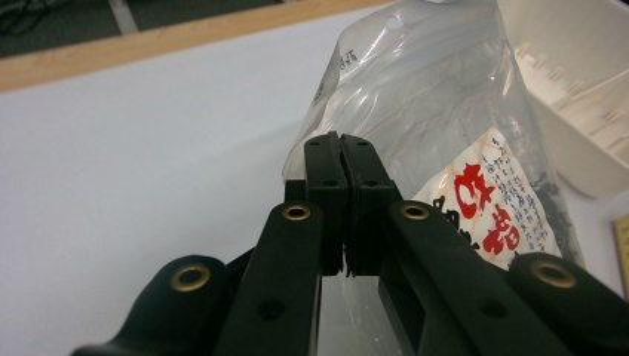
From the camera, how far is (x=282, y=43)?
36.5 centimetres

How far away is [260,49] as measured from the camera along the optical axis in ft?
1.160

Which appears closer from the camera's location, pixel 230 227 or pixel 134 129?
pixel 230 227

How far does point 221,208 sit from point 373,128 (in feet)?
0.458

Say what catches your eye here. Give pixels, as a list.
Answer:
- thin plastic film (416,95)

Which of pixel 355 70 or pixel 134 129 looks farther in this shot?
pixel 134 129

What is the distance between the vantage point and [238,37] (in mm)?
362

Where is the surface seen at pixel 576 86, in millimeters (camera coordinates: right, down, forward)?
(301, -105, 366)

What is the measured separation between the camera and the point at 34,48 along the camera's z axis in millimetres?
1264

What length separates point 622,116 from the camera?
343 millimetres

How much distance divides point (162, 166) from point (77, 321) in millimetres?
116

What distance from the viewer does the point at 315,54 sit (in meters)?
0.363

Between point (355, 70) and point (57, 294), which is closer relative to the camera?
point (355, 70)

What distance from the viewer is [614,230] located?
276 mm

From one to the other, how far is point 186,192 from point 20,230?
10.6 centimetres

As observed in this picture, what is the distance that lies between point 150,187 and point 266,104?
5.04 inches

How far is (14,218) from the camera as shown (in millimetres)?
215

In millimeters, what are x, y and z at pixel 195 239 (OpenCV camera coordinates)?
(-83, 43, 225)
